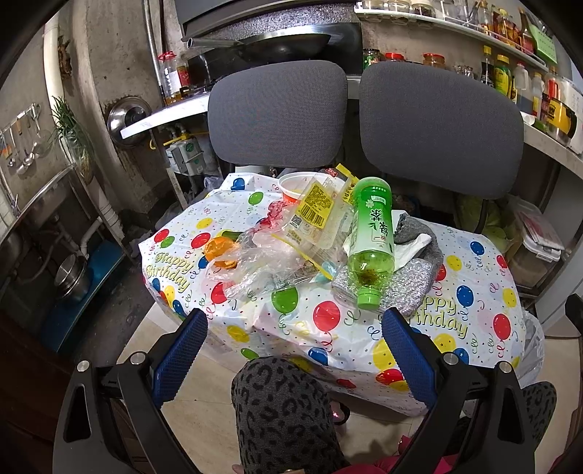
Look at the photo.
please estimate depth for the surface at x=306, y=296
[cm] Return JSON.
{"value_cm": 34.8}
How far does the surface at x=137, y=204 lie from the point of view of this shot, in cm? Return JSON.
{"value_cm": 117.8}
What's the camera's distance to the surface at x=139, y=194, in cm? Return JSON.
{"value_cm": 115.1}
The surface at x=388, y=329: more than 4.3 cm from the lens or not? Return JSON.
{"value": true}
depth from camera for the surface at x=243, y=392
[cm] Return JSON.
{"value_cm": 28.0}
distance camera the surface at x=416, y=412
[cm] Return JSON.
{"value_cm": 31.6}
